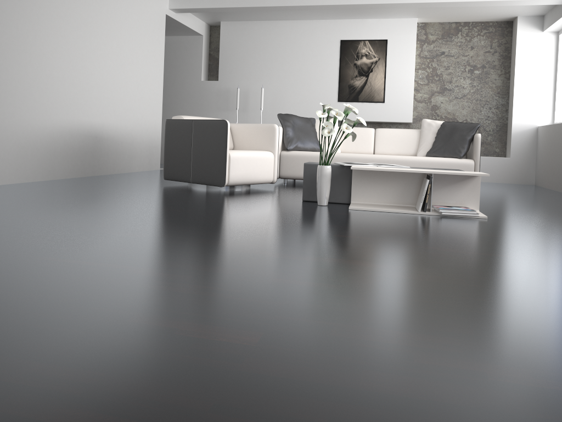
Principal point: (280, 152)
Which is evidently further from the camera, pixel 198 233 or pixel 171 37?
pixel 171 37

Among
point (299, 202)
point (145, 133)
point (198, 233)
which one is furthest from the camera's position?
point (145, 133)

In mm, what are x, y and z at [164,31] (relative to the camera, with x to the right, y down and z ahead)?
(-1689, -1764, 7000)

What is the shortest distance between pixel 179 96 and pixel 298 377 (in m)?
7.86

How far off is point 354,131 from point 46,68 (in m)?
3.50

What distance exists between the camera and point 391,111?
7660 millimetres

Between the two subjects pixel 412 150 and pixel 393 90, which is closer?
pixel 412 150

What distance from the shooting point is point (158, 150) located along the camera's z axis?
6989 mm

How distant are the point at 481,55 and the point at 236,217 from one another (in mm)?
6046

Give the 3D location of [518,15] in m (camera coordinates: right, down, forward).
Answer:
(3.52, -2.04, 7.14)

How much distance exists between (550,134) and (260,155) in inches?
169

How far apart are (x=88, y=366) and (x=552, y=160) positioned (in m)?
6.76

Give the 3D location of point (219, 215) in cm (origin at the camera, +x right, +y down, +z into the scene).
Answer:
(-39, 39, 306)

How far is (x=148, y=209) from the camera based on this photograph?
3.19 meters

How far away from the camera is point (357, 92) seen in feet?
25.5

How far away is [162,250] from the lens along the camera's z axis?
80.6 inches

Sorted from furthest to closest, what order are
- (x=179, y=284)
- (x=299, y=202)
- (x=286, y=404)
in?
(x=299, y=202) → (x=179, y=284) → (x=286, y=404)

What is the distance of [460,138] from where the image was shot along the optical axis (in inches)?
210

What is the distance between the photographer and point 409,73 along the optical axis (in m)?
7.59

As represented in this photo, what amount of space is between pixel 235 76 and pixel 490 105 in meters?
4.16

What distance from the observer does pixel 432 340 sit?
1.21 m

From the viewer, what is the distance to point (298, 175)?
18.1ft

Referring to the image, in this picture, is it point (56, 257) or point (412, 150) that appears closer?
point (56, 257)
